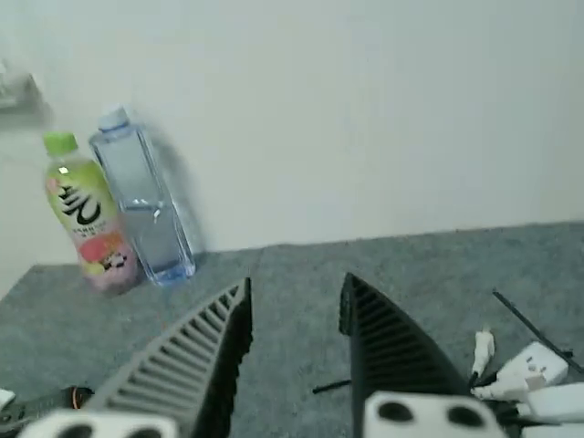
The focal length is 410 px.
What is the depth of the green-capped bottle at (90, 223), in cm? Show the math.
Actual size: about 20.7 cm
Edge pixels: (53, 132), (119, 291)
Size in pixels = sqrt((119 - 53)^2 + (291 - 132)^2) = 172 px
Depth = focal length * actual size / size in pixels = 410 * 20.7 / 172 = 49.3 cm
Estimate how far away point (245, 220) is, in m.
0.568
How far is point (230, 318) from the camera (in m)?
0.106
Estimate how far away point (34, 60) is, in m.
0.486
